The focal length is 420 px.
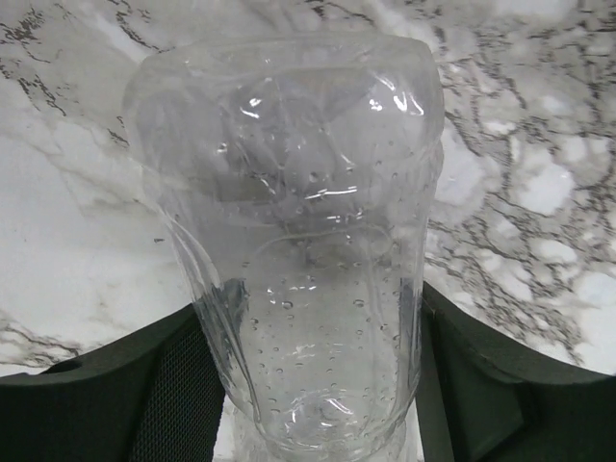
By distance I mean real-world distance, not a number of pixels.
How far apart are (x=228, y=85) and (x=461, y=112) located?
0.081 meters

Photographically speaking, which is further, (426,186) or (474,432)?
(426,186)

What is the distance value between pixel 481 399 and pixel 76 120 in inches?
5.65

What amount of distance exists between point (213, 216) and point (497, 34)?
115 mm

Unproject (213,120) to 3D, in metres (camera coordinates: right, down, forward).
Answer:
(-0.031, -0.036, 0.141)

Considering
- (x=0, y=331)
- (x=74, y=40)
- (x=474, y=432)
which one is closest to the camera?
(x=474, y=432)

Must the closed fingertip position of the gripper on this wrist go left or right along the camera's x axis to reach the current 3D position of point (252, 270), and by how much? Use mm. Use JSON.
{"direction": "left", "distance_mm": 24}

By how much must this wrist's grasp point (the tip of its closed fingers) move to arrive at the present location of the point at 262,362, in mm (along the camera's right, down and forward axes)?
(-21, 26, 1)

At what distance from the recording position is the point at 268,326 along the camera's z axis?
0.147 m

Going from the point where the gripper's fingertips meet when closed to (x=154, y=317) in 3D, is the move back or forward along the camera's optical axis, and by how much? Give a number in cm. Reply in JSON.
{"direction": "forward", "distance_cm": 2.8}

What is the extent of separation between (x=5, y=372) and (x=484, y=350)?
19.7 centimetres

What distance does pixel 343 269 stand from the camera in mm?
146

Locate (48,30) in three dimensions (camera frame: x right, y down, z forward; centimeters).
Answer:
(-7.7, -6.0, 13.1)

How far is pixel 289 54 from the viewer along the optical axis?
135 millimetres

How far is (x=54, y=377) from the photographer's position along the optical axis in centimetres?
6.8

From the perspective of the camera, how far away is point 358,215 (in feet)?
0.490

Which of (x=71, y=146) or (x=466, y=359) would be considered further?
(x=71, y=146)

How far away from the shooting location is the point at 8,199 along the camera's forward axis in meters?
0.153

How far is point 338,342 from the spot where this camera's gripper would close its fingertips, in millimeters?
21

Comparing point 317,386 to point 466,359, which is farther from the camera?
point 317,386

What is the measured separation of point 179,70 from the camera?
136 mm

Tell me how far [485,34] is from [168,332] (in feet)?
0.437

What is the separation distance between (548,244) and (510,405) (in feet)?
0.457

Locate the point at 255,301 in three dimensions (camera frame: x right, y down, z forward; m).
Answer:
(-0.018, 0.025, 0.146)

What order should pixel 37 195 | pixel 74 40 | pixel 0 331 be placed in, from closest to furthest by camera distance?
1. pixel 74 40
2. pixel 37 195
3. pixel 0 331

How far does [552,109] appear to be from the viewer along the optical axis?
0.147 metres

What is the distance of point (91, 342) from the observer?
0.181 metres
